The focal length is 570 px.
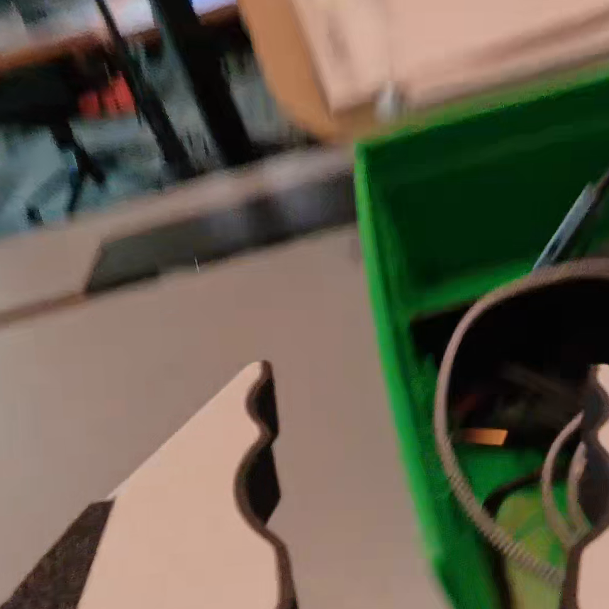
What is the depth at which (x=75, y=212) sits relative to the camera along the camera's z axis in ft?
8.760

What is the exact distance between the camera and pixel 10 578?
1.030ft

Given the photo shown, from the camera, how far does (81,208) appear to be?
295.4 centimetres

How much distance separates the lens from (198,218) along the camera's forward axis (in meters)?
0.604

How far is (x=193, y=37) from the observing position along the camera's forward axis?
0.815 metres

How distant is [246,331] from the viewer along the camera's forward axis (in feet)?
1.396

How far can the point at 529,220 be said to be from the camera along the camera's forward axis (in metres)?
0.368

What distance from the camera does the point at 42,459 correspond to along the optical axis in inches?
15.18
